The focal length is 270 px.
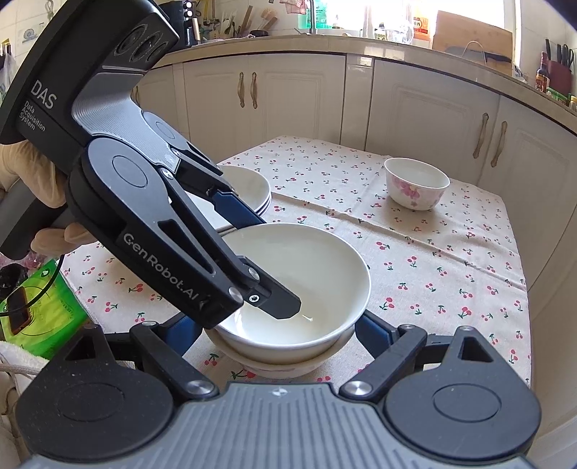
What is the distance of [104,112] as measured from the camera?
93 millimetres

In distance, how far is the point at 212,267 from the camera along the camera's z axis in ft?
0.31

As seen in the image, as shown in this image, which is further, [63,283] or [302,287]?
[63,283]

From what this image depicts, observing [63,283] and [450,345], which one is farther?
[63,283]

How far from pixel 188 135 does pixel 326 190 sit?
3.402ft

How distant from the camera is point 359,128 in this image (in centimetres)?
76.3

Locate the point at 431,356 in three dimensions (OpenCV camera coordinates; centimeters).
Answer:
(5.6, 4.1, 8.3)

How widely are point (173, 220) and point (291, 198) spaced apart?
30.5 centimetres

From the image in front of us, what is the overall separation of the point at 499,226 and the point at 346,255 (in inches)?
14.95

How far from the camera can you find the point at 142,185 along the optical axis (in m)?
0.09

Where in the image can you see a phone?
(18, 311)

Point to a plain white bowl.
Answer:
[317, 260]

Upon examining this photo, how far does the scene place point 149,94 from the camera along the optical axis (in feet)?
3.81

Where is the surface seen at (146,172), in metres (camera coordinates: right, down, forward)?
(-0.054, -0.030, 0.097)

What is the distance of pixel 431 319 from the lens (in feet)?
0.72

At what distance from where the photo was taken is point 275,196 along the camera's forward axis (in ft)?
1.30

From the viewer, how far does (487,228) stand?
0.34 metres

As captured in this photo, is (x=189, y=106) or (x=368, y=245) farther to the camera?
(x=189, y=106)

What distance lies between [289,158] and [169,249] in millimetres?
484
